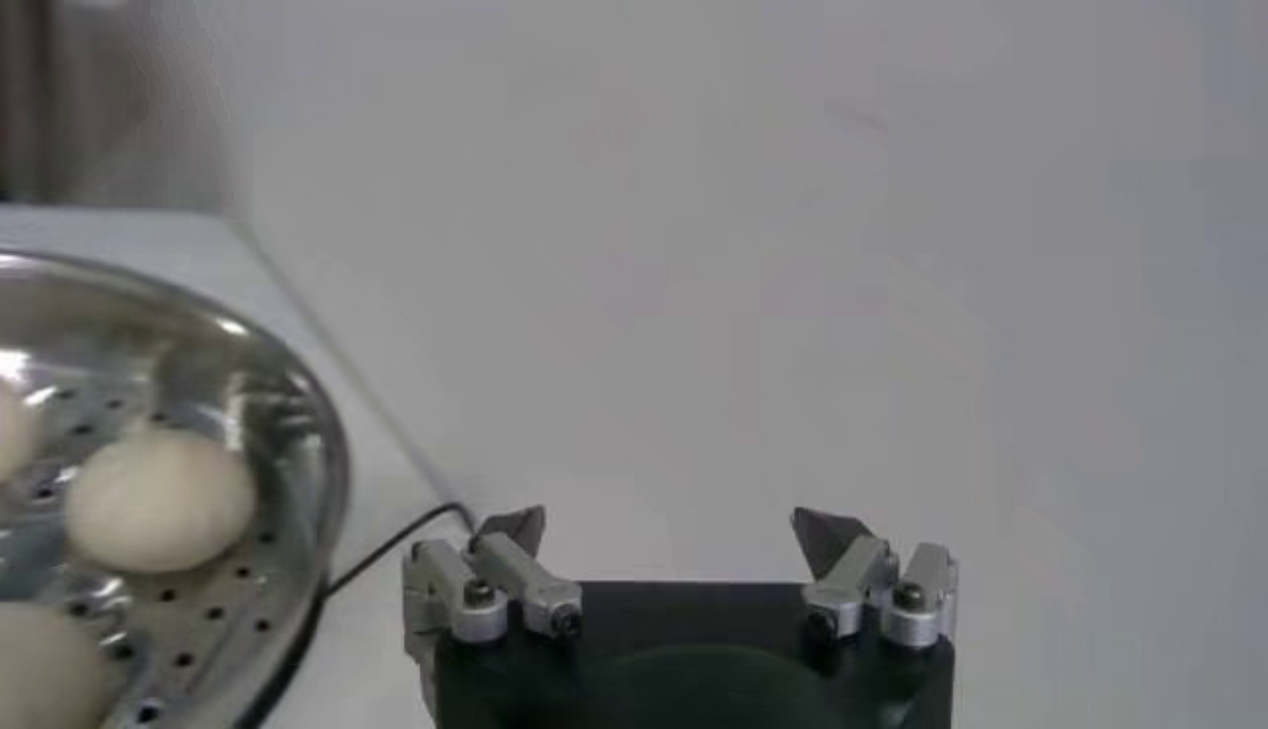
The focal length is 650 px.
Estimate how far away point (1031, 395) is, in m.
0.304
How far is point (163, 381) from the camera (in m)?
0.380
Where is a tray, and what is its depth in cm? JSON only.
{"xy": [256, 426], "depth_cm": 37.0}
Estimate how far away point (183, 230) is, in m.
0.764
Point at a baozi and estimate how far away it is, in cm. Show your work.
Position in the image: (159, 494)
Edges: (153, 572), (168, 428)
Size in pixels = √((168 - 153)² + (572 - 428)²) = 145 px
Real size ≈ 6.7 cm
Depth = focal length × real size / size in pixels = 650 × 6.7 / 145 = 30.0 cm
